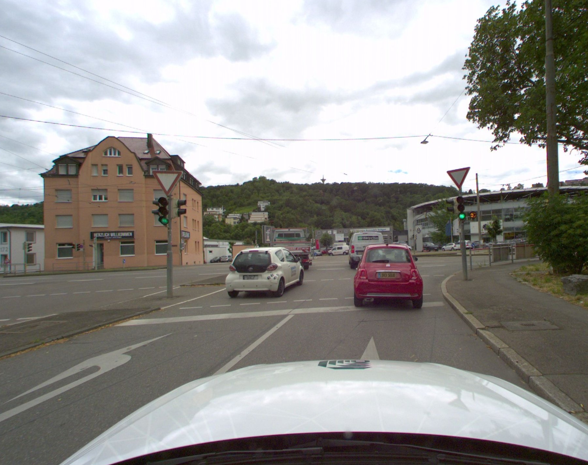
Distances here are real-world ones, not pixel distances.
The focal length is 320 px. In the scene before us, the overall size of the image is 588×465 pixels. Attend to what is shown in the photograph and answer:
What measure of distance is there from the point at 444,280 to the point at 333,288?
453 centimetres

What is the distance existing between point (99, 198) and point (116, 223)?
6.39m

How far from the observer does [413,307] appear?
6.82 metres

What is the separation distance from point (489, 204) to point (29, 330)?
82590mm

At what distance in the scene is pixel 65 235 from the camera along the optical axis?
4366 centimetres

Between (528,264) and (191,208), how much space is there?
47.4 meters

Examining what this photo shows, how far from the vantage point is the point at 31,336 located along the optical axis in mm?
6052

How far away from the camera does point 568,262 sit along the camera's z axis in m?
8.29

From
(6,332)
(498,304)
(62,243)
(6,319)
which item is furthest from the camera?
(62,243)

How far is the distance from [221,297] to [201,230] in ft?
163

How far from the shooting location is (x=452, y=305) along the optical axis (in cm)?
678

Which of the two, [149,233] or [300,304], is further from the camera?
[149,233]

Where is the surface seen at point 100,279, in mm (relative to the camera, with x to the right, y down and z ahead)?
(-9280, 2337, 17094)

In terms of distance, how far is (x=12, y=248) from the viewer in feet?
172

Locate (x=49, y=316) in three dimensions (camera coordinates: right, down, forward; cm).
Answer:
(-561, 195, 829)

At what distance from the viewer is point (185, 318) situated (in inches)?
282

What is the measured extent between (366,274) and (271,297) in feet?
11.4

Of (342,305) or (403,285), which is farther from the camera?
(342,305)

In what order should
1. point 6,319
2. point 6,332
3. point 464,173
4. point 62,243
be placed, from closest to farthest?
point 6,332 → point 6,319 → point 464,173 → point 62,243

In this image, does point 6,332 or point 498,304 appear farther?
point 6,332

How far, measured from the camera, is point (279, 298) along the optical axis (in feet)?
28.8

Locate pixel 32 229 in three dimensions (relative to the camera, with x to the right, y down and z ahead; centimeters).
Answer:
(-3927, -32, 5503)

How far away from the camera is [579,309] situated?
5112 mm
